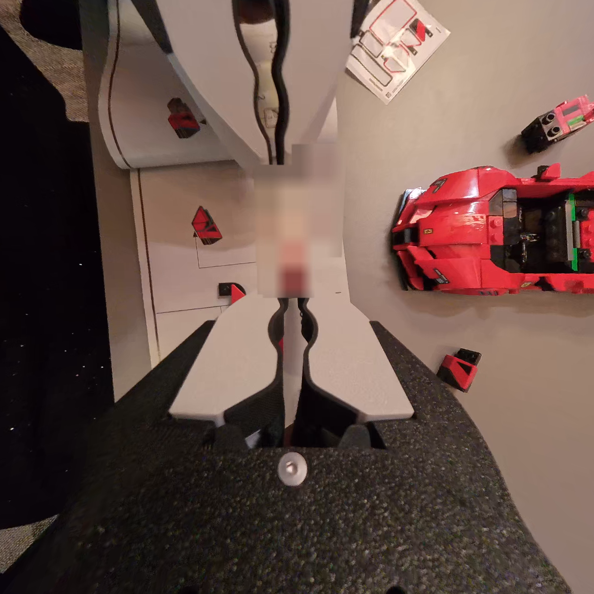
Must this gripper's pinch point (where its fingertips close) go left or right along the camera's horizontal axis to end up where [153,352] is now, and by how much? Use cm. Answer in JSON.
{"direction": "left", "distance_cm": 8.6}

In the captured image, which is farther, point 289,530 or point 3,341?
point 3,341

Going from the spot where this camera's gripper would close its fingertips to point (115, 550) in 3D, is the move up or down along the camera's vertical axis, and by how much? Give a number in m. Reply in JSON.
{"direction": "down", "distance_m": 0.049}

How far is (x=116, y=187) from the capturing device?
0.511 feet

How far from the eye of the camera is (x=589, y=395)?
6.23 inches

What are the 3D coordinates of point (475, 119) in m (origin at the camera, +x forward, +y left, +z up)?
(0.164, -0.118, 0.117)

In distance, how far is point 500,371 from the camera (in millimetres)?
158

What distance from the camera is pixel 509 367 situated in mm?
158

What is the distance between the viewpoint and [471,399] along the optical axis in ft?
0.514

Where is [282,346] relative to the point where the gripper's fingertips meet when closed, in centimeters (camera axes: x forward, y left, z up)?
(0.8, 0.7, -3.9)

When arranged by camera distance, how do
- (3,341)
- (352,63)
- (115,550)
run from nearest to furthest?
(115,550) → (3,341) → (352,63)

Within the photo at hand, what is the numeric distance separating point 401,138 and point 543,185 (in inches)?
3.27

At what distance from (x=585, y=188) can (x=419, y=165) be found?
89 millimetres

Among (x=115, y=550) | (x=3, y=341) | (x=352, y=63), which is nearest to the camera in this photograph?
(x=115, y=550)

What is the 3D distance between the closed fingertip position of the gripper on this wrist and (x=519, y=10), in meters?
0.238

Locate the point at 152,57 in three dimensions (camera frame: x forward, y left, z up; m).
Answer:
(0.144, 0.084, 0.138)

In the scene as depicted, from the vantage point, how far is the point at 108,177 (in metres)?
0.156

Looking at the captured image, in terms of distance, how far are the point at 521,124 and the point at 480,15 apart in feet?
0.258

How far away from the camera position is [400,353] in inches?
3.23

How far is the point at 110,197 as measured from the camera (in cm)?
15.5

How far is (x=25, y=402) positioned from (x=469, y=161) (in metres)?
0.310

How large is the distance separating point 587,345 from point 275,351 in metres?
0.208

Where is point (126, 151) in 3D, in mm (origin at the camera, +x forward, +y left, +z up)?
(137, 94, 80)

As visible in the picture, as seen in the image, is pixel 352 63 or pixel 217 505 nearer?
pixel 217 505

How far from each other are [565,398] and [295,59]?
0.235 m

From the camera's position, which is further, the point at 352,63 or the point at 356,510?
the point at 352,63

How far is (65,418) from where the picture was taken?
6.09 inches
